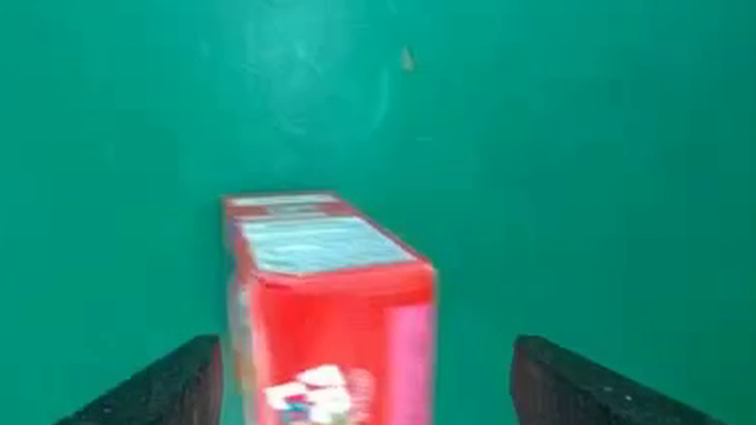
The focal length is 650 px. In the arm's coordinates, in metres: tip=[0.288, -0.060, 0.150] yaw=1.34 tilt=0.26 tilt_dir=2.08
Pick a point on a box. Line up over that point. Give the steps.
Box: at (334, 284)
Spot straight below the gripper: (331, 315)
Gap right in the picture ~ 0.001 m
Gap up in the picture ~ 0.006 m
Picture right, in the arm's axes = (cos(yaw), sin(yaw)) = (cos(1.34), sin(1.34)) = (0.229, 0.973)
Picture up, in the arm's axes = (-sin(yaw), cos(yaw)) = (-0.973, 0.229)
Move = gap right * picture right + gap up * picture up = 0.001 * (0.229, 0.973) + 0.006 * (-0.973, 0.229) = (-0.006, 0.002) m
New position = tip + move = (0.288, -0.060) + (-0.006, 0.002) = (0.282, -0.058) m
Distance to move = sqrt((-0.006)**2 + 0.002**2) = 0.006 m
Lined up to begin with (within 0.02 m)? 0.006 < 0.02, so yes
